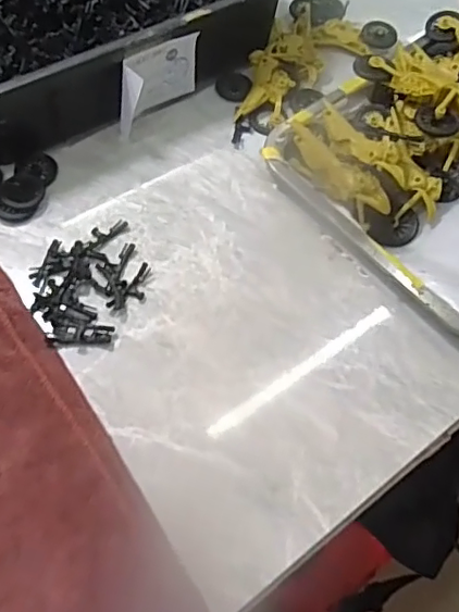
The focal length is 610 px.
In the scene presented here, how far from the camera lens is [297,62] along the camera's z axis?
0.615m

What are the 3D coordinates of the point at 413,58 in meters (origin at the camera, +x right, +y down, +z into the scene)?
(0.173, -0.234, 0.562)

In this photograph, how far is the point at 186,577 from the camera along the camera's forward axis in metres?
0.401

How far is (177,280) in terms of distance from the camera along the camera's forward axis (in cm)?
49.9

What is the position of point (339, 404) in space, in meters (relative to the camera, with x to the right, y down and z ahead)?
(0.079, 0.070, 0.459)

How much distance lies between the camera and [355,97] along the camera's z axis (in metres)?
0.594

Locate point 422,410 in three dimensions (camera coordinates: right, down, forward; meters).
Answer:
(0.141, 0.075, 0.469)

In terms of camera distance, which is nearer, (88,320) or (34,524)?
(34,524)

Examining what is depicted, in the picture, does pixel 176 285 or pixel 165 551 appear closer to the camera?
pixel 165 551

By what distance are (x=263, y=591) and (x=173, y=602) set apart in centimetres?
5.6

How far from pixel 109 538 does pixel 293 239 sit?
0.275 m

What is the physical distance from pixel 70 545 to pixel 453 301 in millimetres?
329

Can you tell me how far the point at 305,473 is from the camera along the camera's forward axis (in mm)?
435

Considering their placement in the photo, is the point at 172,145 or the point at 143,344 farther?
the point at 172,145

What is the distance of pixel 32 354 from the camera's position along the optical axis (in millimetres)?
452

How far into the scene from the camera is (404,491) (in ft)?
2.642

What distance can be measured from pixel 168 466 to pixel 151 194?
23.7cm

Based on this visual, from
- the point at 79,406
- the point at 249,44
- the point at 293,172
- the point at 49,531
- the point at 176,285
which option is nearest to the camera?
the point at 49,531

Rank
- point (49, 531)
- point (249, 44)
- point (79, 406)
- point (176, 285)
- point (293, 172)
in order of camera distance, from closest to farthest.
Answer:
point (49, 531) → point (79, 406) → point (176, 285) → point (293, 172) → point (249, 44)

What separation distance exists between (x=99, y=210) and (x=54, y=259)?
62mm

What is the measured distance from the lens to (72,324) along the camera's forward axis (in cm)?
46.6

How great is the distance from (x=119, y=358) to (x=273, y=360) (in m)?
0.119

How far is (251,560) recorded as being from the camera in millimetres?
412
